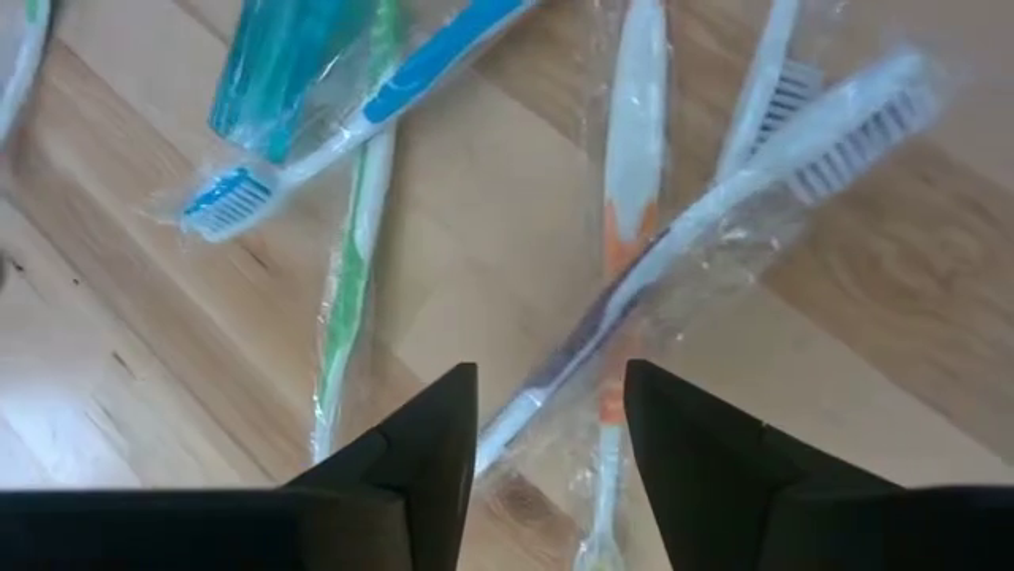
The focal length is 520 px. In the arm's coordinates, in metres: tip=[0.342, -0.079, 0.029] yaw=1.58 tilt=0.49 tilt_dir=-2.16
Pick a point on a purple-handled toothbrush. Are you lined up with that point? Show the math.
Purple-handled toothbrush: at (571, 357)
Spot straight below the gripper: (582, 362)
Error right in the image ~ -0.003 m
Error up in the image ~ 0.001 m
Image right, in the arm's axes = (cos(yaw), sin(yaw)) = (cos(1.58), sin(1.58)) = (-0.009, 1.000)
Image up, in the arm's axes = (-sin(yaw), cos(yaw)) = (-1.000, -0.009)
Move = error right * image right + error up * image up = -0.003 * (-0.009, 1.000) + 0.001 * (-1.000, -0.009) = (-0.001, -0.003) m
Target = tip + move = (0.342, -0.079) + (-0.001, -0.003) = (0.341, -0.082) m
Length of the move = sqrt((-0.001)**2 + (-0.003)**2) = 0.003 m
Lined up (within 0.02 m)? 0.003 < 0.02, so yes
